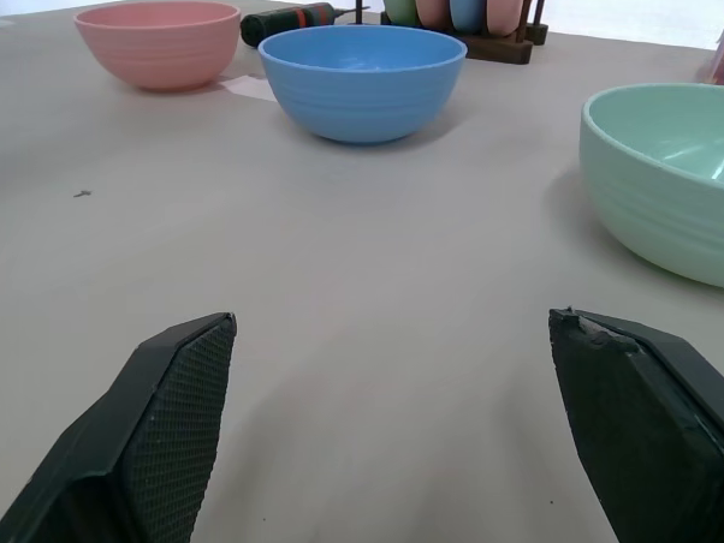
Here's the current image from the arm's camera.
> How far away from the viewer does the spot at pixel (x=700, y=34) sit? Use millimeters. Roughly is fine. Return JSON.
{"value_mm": 583}
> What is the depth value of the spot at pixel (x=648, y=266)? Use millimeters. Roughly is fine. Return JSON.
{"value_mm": 204}
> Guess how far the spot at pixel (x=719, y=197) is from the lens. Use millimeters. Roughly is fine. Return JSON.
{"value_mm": 158}
